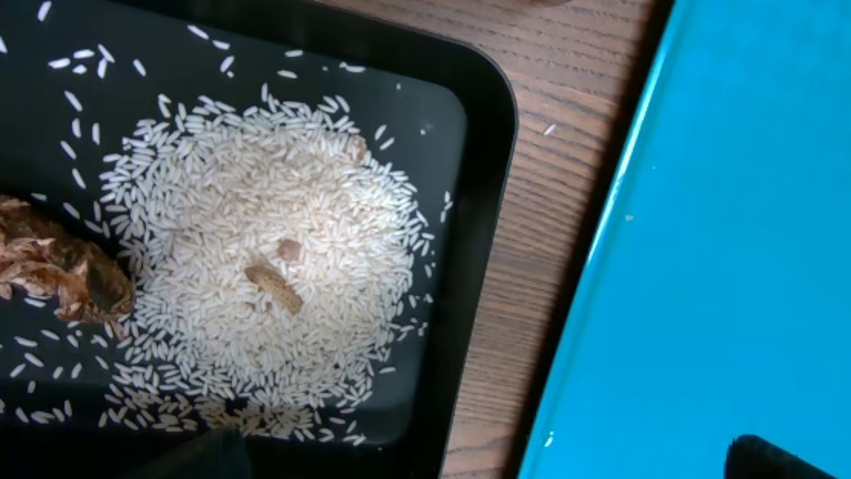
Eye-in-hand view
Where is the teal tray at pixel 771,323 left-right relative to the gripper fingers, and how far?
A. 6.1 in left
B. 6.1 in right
B.
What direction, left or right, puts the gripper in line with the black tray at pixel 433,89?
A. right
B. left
B.
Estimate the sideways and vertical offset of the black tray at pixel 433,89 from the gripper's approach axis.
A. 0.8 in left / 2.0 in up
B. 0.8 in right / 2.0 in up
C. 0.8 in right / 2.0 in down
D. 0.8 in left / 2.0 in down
A.
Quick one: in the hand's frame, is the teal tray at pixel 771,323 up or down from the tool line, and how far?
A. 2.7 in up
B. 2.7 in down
B.
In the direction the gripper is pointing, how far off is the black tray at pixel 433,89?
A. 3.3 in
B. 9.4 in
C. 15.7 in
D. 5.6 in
D.
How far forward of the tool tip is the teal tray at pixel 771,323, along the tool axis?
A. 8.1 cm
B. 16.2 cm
B.
